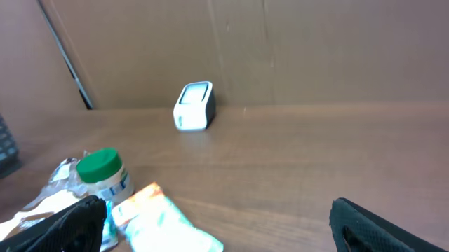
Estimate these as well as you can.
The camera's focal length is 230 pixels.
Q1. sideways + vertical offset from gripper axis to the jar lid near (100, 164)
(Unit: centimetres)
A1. 19.0 to the left, then 13.0 down

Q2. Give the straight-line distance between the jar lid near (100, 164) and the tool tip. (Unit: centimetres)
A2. 31.9

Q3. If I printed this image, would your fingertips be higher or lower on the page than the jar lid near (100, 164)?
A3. lower

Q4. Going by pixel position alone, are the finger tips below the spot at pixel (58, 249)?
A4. no

